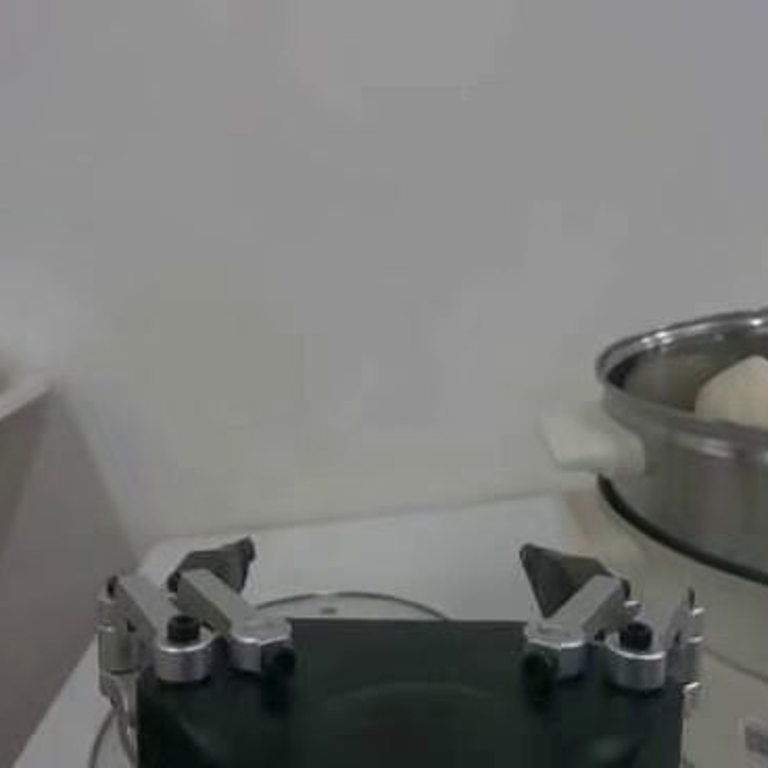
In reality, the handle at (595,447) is 4.0cm wide.
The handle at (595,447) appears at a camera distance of 35.7cm.
